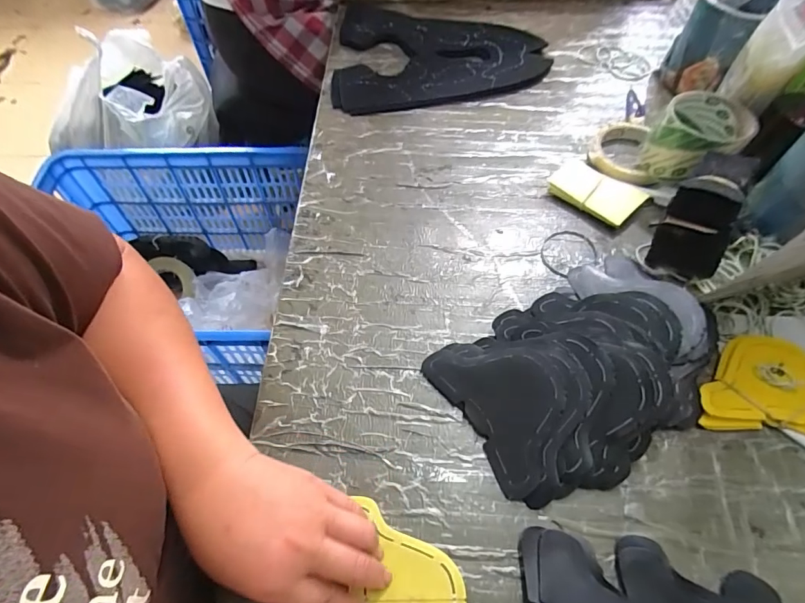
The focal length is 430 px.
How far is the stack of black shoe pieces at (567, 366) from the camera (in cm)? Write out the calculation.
Endpoints: (483, 450), (712, 317)
Actual size ≈ 22.4 cm
Apparent size = √((712 − 483)² + (450 − 317)²) = 265 px
Depth = focal length × actual size ÷ apparent size = 430 × 22.4 ÷ 265 = 36.3 cm
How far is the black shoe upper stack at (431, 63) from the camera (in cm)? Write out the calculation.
Endpoints: (338, 38), (550, 69)
Actual size ≈ 31.2 cm
Apparent size = √((550 − 338)² + (69 − 38)²) = 214 px
Depth = focal length × actual size ÷ apparent size = 430 × 31.2 ÷ 214 = 62.7 cm
